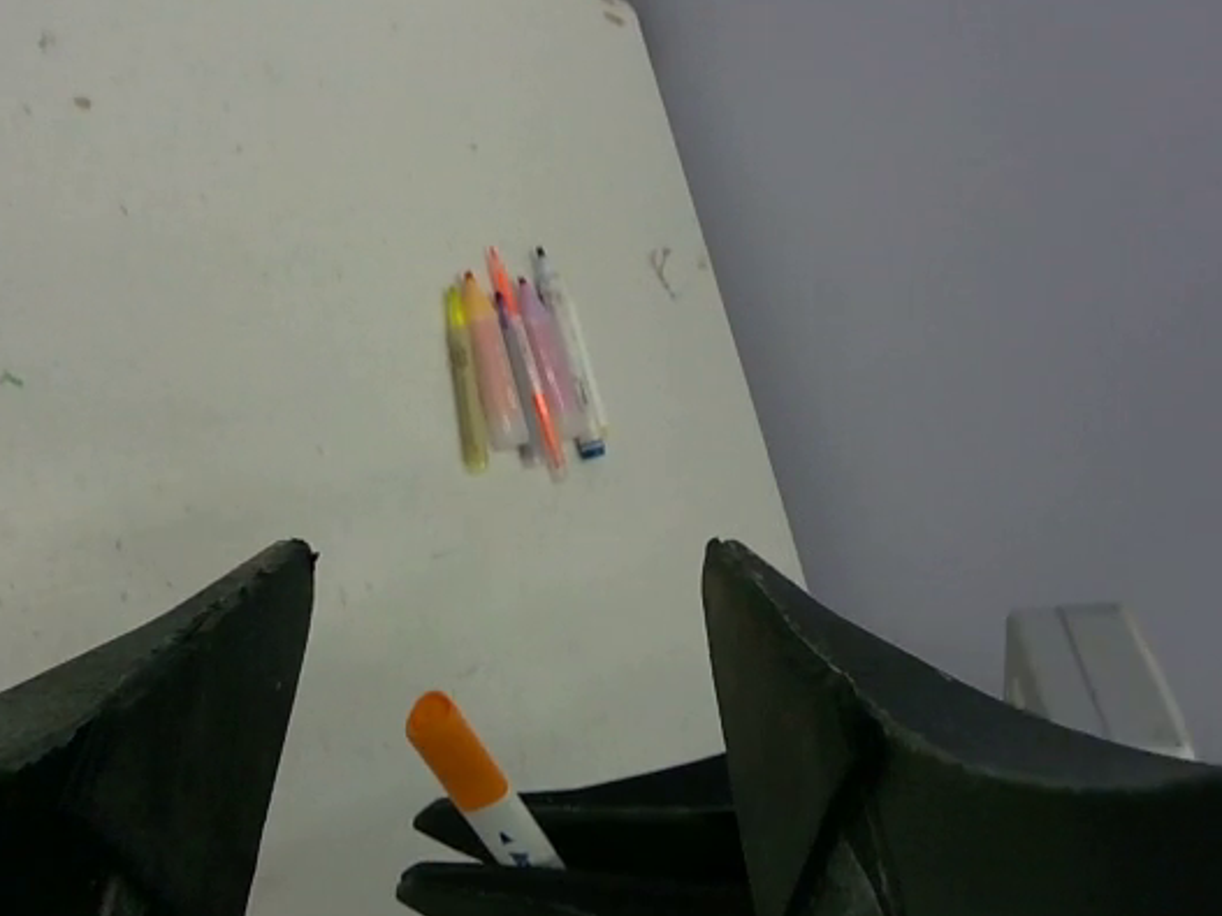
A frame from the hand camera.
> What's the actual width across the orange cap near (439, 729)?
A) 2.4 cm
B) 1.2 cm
B
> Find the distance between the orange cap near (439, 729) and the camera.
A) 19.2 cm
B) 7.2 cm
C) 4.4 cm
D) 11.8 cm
A
